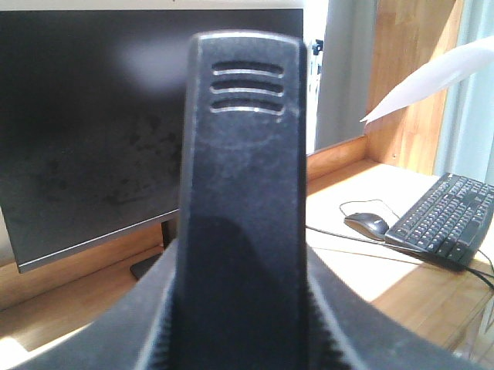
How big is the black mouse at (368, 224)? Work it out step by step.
True size ≈ 9.2 cm
Endpoints: (347, 216), (385, 231)
Size in the image = √((385 - 347)² + (231 - 216)²) = 41 px
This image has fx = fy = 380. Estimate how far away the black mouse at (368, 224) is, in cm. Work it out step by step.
Distance from the camera = focal length · true size / size in the image = 380 · 9.2 / 41 = 85.3 cm
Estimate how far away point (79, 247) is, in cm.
53.4
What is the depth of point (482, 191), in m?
0.923
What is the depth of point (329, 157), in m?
1.168
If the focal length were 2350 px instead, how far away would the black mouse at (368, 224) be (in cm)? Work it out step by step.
Distance from the camera = focal length · true size / size in the image = 2350 · 9.2 / 41 = 527.3 cm
